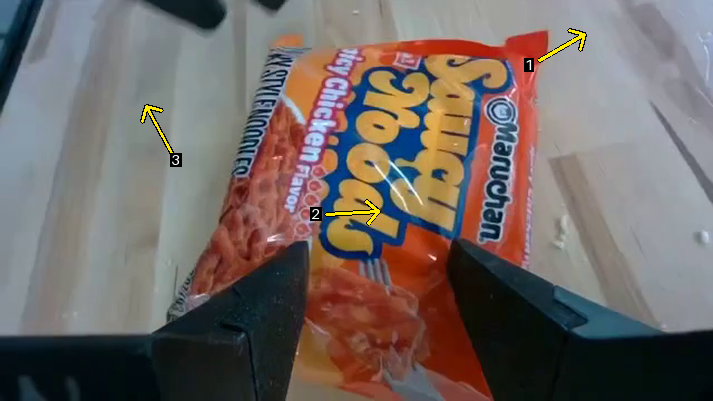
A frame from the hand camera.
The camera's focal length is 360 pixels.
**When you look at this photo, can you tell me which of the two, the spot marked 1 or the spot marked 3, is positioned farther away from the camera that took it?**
the spot marked 3

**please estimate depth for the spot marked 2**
~0.114 m

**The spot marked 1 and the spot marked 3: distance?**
~0.235 m

